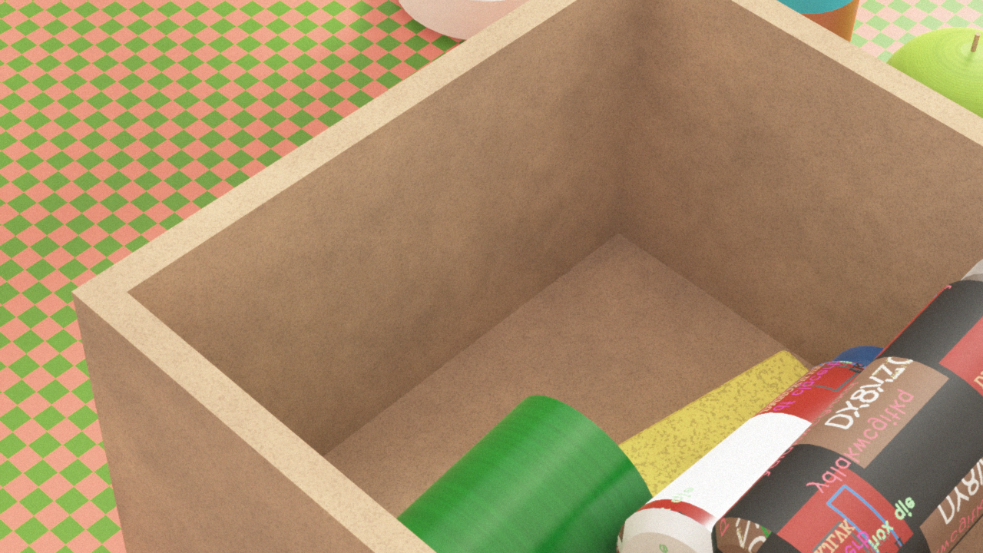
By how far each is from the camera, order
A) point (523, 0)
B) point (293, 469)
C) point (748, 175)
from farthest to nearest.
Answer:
point (523, 0), point (748, 175), point (293, 469)

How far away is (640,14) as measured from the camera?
781 millimetres

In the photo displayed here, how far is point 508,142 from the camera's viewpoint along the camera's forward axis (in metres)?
0.756

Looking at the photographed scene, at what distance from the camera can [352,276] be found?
723 mm

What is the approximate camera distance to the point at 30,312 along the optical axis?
840 millimetres

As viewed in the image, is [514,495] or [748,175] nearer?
[514,495]

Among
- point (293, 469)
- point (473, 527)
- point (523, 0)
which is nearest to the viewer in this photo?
point (293, 469)

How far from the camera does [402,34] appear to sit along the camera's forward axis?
0.984m

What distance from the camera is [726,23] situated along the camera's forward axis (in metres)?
0.748

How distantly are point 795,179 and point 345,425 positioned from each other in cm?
21.8

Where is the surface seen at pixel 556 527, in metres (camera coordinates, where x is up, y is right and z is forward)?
(-0.089, 0.023, 0.648)

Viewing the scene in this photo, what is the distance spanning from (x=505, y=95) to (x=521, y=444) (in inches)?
5.98

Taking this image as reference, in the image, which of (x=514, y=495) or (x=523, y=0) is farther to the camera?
(x=523, y=0)

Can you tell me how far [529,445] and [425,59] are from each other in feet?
1.175

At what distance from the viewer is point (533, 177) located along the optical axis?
78.9 centimetres

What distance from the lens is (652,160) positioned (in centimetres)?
83.1

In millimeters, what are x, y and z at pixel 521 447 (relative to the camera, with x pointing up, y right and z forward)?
(-62, 11, 663)

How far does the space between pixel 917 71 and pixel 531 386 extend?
0.243 m

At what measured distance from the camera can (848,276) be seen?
77.6 centimetres

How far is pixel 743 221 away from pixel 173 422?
30.0 centimetres

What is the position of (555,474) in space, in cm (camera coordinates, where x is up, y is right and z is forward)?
(-7.1, 2.3, 65.5)

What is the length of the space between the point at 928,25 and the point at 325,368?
43.8 cm

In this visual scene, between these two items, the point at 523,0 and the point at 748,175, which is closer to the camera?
the point at 748,175
